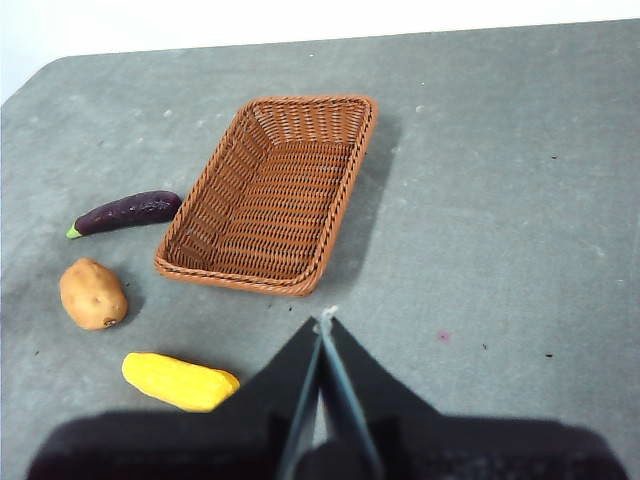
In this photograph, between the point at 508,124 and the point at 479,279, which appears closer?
the point at 479,279

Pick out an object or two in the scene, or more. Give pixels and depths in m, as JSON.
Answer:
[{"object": "basket", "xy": [345, 184], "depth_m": 0.479}, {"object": "potato", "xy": [93, 292], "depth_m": 0.485}, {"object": "eggplant", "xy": [125, 212], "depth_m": 0.582}]

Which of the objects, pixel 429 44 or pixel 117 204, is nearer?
pixel 117 204

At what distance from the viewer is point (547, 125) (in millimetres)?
548

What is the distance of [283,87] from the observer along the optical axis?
2.378 feet

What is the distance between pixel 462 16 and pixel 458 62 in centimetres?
9.1

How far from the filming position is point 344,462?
80 mm

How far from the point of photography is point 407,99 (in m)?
0.639

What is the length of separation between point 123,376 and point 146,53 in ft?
2.239

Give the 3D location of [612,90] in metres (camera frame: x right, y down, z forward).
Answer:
(0.351, -0.183, 0.558)

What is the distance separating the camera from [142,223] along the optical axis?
0.598 meters

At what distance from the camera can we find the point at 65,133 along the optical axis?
2.567 ft

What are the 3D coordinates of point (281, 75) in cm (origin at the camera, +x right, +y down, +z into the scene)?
(-7.7, -26.9, 74.6)

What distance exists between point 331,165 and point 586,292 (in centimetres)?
31.6

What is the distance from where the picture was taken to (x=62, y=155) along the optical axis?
744 mm

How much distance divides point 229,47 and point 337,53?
225mm

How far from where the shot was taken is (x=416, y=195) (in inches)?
20.83

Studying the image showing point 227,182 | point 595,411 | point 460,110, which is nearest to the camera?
point 595,411
